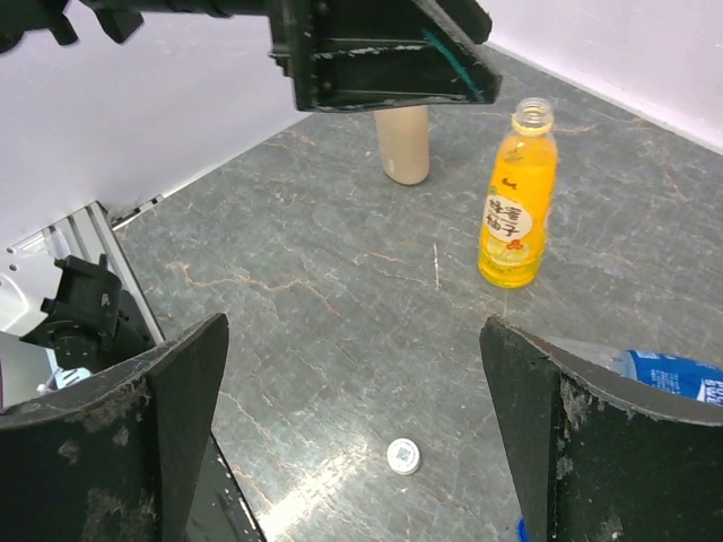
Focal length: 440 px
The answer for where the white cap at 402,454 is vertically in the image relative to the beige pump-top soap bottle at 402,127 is down.
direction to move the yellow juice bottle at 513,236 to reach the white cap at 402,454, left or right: left
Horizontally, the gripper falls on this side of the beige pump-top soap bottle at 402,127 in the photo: left
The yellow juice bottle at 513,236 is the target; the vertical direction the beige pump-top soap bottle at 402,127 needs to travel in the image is down.
